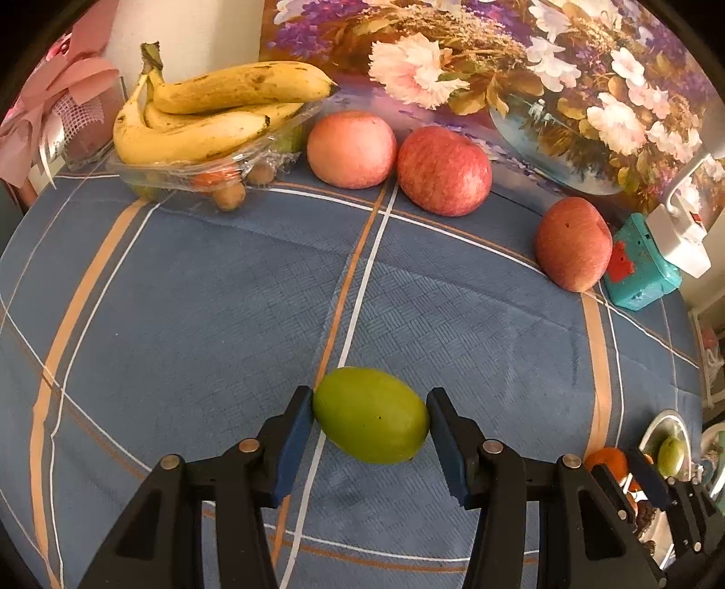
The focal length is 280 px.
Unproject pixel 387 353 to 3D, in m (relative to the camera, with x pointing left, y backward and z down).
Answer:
(-0.011, -0.154, 0.020)

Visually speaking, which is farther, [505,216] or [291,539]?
[505,216]

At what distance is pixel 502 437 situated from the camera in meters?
0.141

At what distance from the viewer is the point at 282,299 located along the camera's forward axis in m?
0.159

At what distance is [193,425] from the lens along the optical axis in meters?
0.122

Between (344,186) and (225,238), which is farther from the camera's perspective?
(344,186)

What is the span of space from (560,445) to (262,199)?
0.922 ft

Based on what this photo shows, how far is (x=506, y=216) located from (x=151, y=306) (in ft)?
0.977

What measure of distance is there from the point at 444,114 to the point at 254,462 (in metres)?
0.270

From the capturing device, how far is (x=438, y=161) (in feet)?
0.553

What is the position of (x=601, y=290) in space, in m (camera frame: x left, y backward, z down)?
(-0.241, -0.209, -0.028)

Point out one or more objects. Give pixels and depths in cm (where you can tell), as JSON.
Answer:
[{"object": "clear plastic tray", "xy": [181, 175]}, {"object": "floral painting", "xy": [521, 68]}, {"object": "green oval fruit", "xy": [370, 415], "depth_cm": 9.4}]

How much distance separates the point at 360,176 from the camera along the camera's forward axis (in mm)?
188

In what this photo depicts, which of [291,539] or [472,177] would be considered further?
[472,177]

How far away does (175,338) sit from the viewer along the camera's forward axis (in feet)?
0.457

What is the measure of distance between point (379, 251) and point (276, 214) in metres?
0.081

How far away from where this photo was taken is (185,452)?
0.115m

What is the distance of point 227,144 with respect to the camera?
5.58 inches
